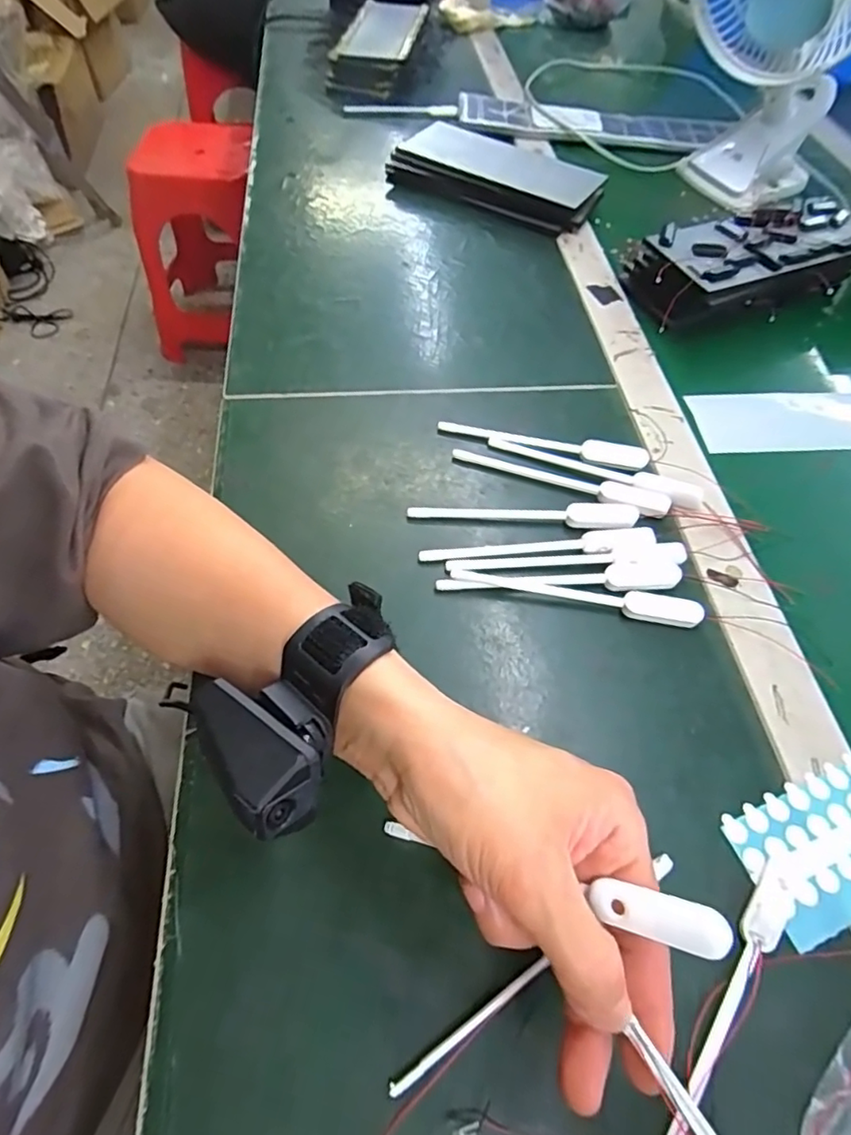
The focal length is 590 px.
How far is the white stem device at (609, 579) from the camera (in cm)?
34.6
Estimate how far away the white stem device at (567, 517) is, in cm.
37.3
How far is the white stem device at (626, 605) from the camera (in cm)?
34.3
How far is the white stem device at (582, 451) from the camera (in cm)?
41.1
